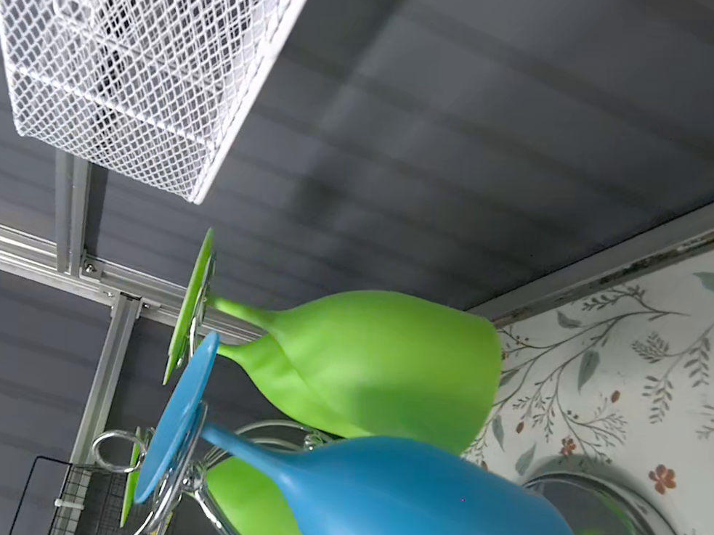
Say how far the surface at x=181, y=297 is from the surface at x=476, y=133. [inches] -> 17.5
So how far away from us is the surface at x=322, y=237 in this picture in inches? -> 21.4
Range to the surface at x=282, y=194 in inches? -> 19.0
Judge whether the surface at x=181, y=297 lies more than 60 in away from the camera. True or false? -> false
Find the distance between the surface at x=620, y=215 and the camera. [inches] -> 19.4
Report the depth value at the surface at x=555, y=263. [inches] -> 22.2
